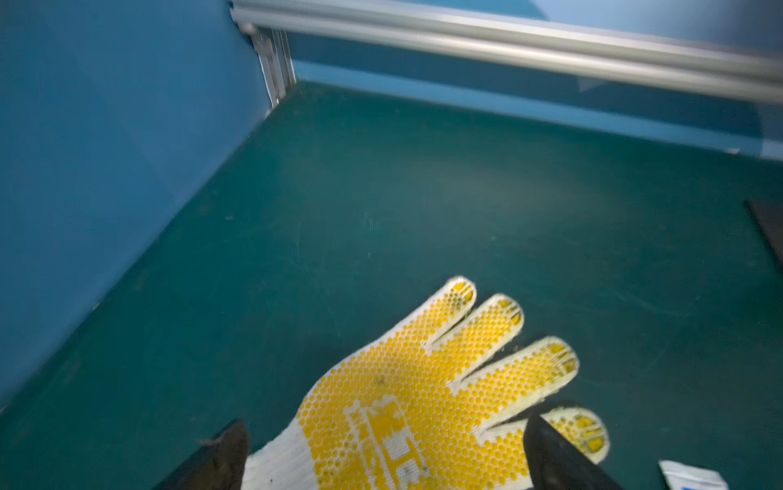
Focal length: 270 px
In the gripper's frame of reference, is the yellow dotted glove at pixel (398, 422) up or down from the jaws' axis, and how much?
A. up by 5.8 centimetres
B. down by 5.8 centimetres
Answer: B. down by 5.8 centimetres
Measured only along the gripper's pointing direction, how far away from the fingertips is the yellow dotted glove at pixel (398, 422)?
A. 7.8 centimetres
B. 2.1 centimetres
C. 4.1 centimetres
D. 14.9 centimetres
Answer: C. 4.1 centimetres
